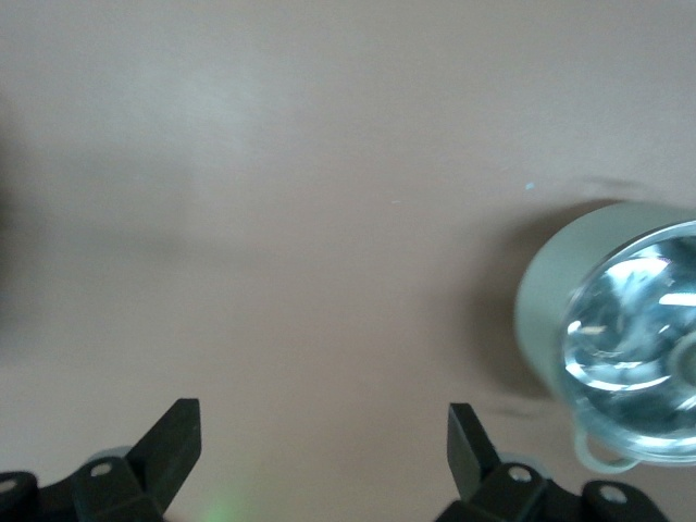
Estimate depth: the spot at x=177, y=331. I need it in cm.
56.4 centimetres.
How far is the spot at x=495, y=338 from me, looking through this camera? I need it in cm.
53.5 centimetres.
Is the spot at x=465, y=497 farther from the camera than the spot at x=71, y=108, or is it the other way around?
The spot at x=71, y=108.
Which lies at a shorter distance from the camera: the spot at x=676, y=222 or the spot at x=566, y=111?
The spot at x=676, y=222.
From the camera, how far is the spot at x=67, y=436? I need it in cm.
61.6 centimetres.
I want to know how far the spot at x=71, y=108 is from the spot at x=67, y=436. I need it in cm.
46.3 centimetres.
